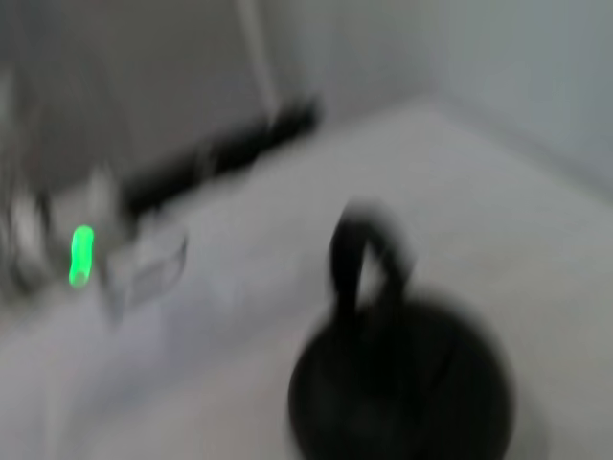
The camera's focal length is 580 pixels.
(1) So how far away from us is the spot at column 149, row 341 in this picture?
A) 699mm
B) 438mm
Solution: B
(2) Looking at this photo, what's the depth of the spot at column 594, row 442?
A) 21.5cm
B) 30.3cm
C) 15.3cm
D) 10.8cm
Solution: B
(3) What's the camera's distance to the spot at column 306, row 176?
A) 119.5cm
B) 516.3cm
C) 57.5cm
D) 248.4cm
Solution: C
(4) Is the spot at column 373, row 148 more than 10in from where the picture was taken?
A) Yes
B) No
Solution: A
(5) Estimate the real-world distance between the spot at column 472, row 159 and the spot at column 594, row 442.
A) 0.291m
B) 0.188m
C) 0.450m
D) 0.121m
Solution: A
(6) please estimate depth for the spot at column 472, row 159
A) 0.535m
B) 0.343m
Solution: A
